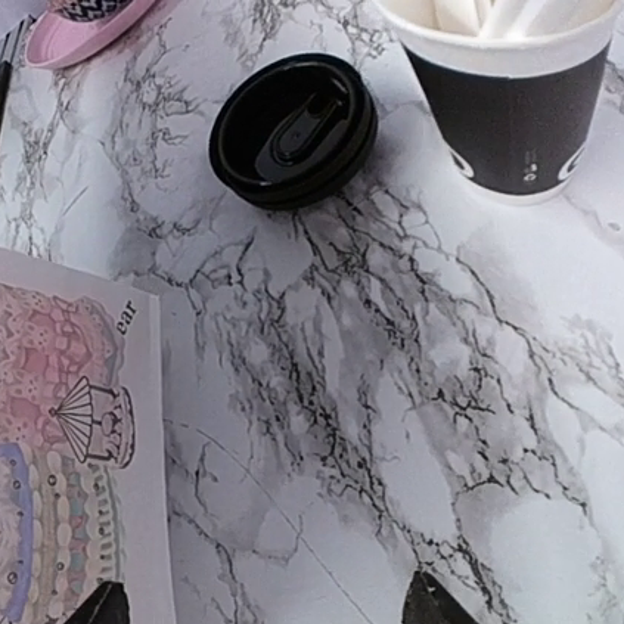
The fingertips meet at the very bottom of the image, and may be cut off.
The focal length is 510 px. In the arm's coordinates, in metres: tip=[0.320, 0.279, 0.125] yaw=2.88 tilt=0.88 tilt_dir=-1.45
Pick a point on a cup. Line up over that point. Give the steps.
Cup: at (514, 102)
Going straight down, the gripper lands at: (383, 561)
Gap right in the image ≈ 0.077 m
Gap up in the image ≈ 0.140 m
Image right, in the arm's axes = (cos(yaw), sin(yaw)) = (cos(2.88), sin(2.88)) = (-0.966, 0.259)
Image up, in the arm's axes = (-sin(yaw), cos(yaw)) = (-0.259, -0.966)
Move = gap right · image right + gap up · image up = 0.077 · (-0.966, 0.259) + 0.140 · (-0.259, -0.966) = (-0.111, -0.115) m
Target = tip + move = (0.320, 0.279) + (-0.111, -0.115) = (0.209, 0.164) m
Distance to move = √((-0.111)² + (-0.115)²) = 0.160 m
Lined up to begin with (within 0.02 m)? 0.160 ≥ 0.02, so no
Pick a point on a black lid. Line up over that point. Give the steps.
Black lid: at (294, 132)
Going straight down, the gripper lands at: (383, 561)
Gap right in the image ≈ -0.022 m
Gap up in the image ≈ 0.213 m
Image right, in the arm's axes = (cos(yaw), sin(yaw)) = (cos(2.88), sin(2.88)) = (-0.966, 0.259)
Image up, in the arm's axes = (-sin(yaw), cos(yaw)) = (-0.259, -0.966)
Move = gap right · image right + gap up · image up = -0.022 · (-0.966, 0.259) + 0.213 · (-0.259, -0.966) = (-0.034, -0.211) m
Target = tip + move = (0.320, 0.279) + (-0.034, -0.211) = (0.286, 0.068) m
Distance to move = √((-0.034)² + (-0.211)²) = 0.214 m
Lined up to begin with (within 0.02 m)? 0.214 ≥ 0.02, so no
